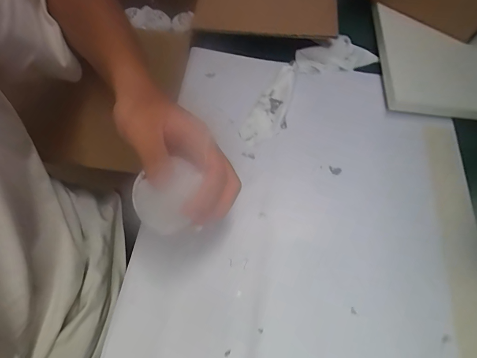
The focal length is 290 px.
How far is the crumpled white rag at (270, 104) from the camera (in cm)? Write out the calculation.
Edge pixels: (295, 62), (245, 143)
Physical size ≈ 11.3 cm
Size in the image = √((295 − 245)² + (143 − 62)²) = 95 px
Depth = focal length × physical size ÷ size in the image = 290 × 11.3 ÷ 95 = 34.5 cm
